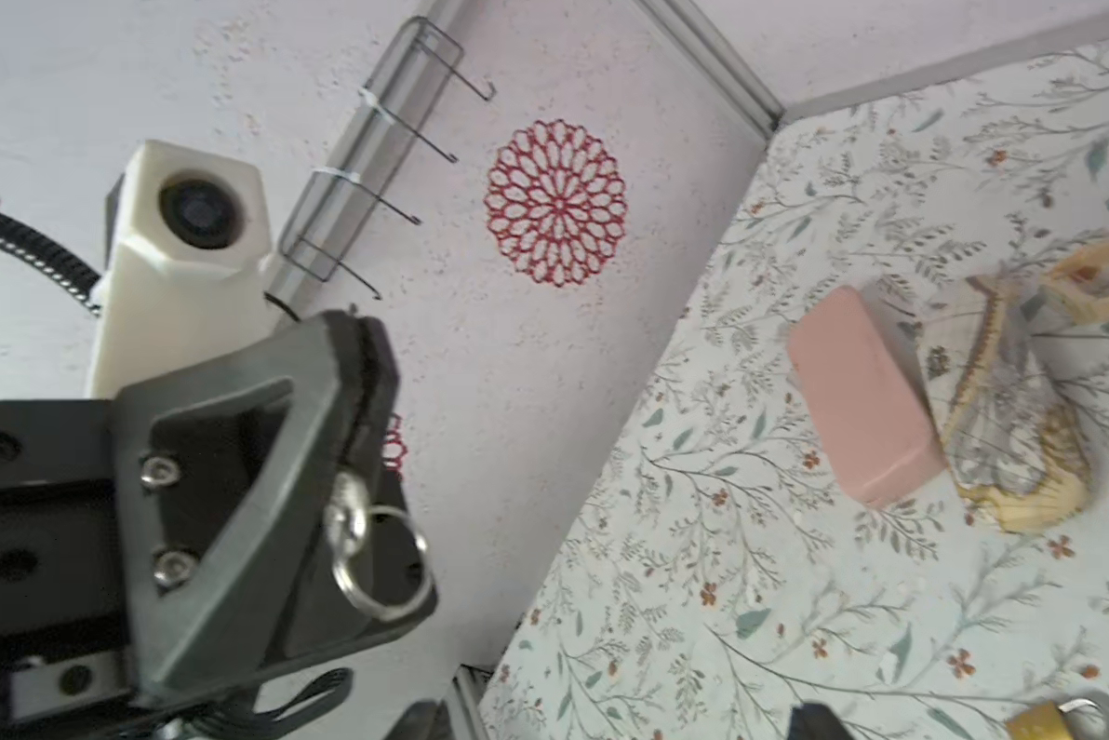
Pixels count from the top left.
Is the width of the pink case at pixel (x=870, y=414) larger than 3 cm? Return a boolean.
true
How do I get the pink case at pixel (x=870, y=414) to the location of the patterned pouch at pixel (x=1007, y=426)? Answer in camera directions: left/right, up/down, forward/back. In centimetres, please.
right 4 cm, down 0 cm and back 8 cm
